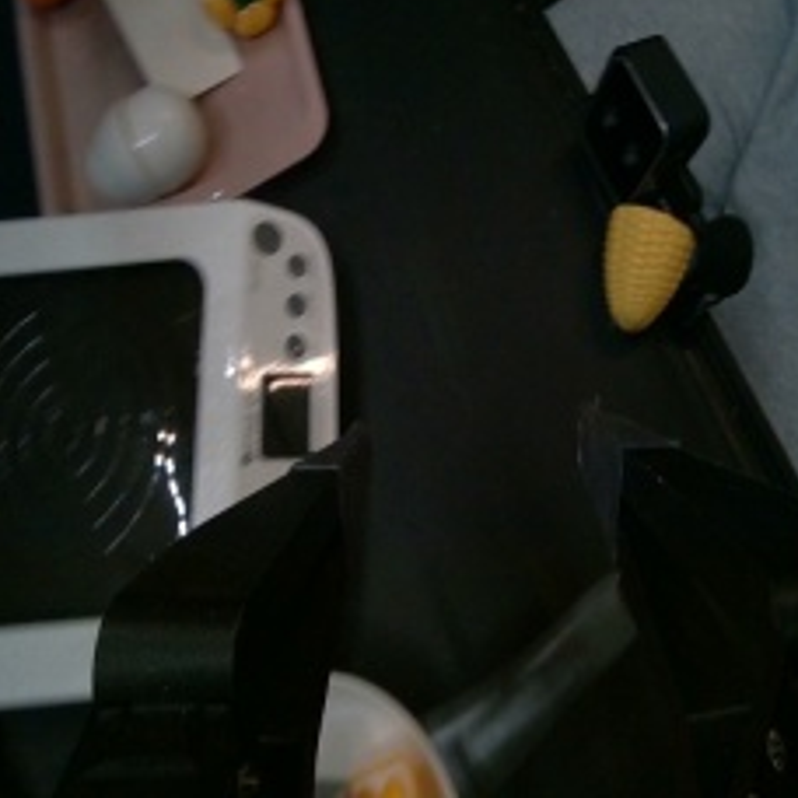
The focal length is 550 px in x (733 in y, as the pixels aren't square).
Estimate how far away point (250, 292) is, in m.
0.243
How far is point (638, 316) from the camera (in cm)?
24.9
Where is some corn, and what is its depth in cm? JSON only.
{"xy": [652, 264], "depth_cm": 24.1}
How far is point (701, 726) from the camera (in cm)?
9.7
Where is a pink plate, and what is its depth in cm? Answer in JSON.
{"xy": [243, 120], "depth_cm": 29.8}
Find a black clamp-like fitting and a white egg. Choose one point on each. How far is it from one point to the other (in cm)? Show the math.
Black clamp-like fitting: pixel (652, 106), depth ≈ 24.1 cm
White egg: pixel (145, 141), depth ≈ 26.6 cm
Gap across the image ≈ 24.0 cm
Depth gap = 26.6 - 24.1 = 2.5 cm
Distance = √(gap across the image² + depth gap²) = √(24.0² + 2.5²) = 24.1 cm
